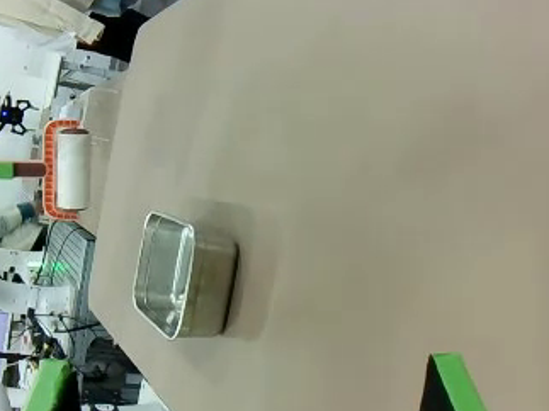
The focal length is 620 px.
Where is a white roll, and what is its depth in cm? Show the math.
Pixel: (73, 143)
Opposite edges: (73, 129), (73, 209)
Size in the image = 209 - 129 = 80 px
True size ≈ 10.5 cm
Depth = focal length · true size / size in the image = 620 · 10.5 / 80 = 81.4 cm
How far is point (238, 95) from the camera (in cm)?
71.8
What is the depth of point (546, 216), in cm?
32.2
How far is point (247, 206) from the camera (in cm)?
64.9
